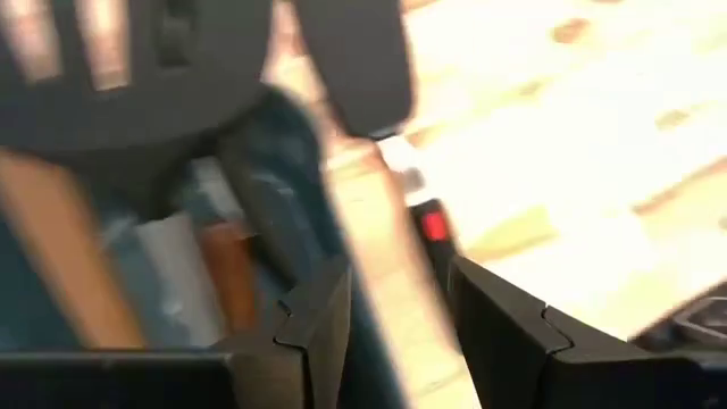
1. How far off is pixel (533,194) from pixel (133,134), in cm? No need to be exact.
About 28cm
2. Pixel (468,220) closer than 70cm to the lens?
Yes
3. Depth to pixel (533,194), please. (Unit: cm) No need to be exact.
About 30cm
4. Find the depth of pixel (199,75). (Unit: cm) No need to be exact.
About 12cm
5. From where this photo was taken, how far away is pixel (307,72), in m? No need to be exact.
About 0.29m
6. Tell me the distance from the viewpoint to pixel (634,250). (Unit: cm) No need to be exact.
About 31cm
